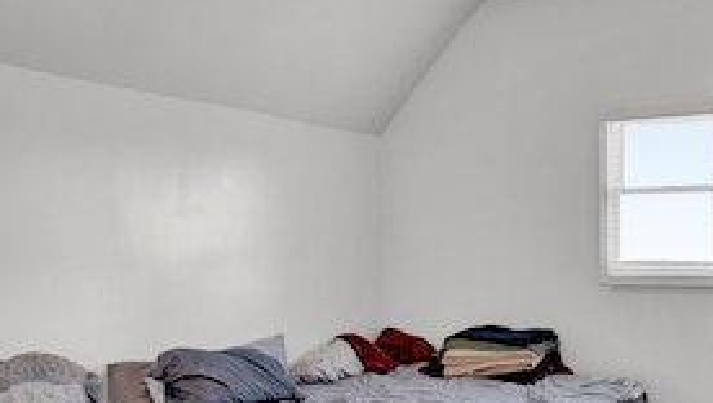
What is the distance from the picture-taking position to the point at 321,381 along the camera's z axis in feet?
15.2

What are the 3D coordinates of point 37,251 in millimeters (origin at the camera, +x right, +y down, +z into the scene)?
(-1363, 240, 3800)

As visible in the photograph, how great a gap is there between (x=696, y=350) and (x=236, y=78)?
2994 millimetres

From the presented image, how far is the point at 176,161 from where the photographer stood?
4409 millimetres

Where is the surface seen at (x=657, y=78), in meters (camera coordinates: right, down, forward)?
(1.78, -0.74, 4.44)

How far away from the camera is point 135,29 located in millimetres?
3931

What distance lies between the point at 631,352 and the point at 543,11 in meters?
2.21

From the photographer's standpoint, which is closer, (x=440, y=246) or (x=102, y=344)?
(x=102, y=344)

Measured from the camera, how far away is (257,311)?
4772 millimetres

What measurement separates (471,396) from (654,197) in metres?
1.64

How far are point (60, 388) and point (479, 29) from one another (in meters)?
3.42

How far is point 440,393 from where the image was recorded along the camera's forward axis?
4183 mm

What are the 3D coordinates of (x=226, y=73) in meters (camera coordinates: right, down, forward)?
(-0.65, -0.67, 4.46)

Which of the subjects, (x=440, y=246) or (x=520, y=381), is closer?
(x=520, y=381)

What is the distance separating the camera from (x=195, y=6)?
4.00 m

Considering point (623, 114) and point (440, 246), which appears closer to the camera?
point (623, 114)

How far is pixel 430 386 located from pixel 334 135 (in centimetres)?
186

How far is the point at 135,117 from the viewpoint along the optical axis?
425cm

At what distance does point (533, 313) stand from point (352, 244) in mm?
1353

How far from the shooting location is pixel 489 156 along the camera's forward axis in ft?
16.8

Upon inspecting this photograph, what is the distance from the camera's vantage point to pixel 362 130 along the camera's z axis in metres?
5.58
